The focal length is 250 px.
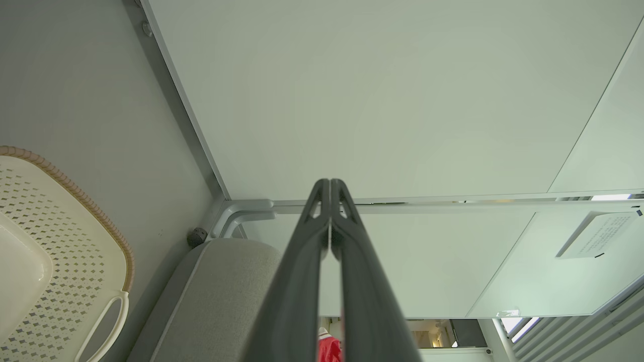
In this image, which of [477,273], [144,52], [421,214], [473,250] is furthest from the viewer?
[477,273]

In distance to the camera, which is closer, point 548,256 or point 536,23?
point 536,23

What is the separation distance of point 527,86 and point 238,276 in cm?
88.0

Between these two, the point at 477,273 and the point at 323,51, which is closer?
the point at 323,51

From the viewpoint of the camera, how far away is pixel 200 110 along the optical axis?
70.2cm

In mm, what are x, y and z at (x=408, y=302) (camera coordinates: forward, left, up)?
(1379, -487, -729)

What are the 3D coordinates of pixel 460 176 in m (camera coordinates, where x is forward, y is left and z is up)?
(0.810, -0.454, -0.010)

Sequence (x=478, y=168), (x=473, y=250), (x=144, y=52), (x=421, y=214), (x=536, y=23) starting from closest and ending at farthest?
(x=536, y=23) < (x=144, y=52) < (x=478, y=168) < (x=421, y=214) < (x=473, y=250)

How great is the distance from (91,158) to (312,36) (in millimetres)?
539

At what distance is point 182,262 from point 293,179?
0.410 meters

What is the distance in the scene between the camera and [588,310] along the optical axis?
4.437 ft

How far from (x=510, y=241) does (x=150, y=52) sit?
1.433 metres

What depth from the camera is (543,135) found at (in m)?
0.695

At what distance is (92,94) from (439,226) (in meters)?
1.118

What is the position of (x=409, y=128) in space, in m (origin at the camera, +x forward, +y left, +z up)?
(0.709, -0.251, 0.131)

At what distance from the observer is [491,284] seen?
4.032 feet

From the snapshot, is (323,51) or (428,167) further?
(428,167)

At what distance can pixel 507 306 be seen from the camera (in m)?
1.378

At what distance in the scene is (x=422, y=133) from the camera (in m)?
0.717

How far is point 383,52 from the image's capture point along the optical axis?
1.922 feet

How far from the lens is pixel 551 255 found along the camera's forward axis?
106.1cm

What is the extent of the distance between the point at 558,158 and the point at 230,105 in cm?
100.6

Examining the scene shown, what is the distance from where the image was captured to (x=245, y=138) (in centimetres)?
75.3
